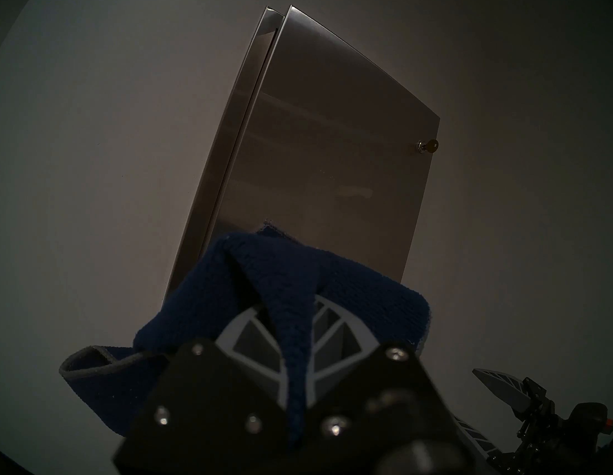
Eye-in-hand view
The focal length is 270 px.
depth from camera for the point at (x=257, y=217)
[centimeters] 29.8
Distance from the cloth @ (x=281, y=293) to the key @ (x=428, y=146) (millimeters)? 397
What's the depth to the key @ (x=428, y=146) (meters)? 0.403
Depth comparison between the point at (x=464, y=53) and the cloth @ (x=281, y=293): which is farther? point at (x=464, y=53)
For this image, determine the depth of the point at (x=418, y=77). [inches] 18.4
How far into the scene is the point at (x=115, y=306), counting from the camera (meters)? 0.280
